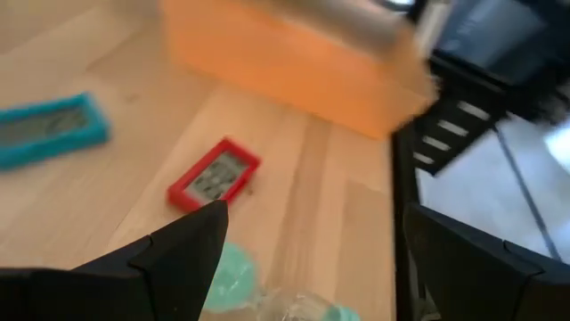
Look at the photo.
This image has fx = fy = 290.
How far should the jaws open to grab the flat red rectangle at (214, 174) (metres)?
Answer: 0.036 metres.
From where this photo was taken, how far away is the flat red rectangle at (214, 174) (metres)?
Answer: 0.200 metres.
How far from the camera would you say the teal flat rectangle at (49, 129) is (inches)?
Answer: 7.0 inches.
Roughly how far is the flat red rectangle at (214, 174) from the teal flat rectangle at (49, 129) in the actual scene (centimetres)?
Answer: 10.3 centimetres.
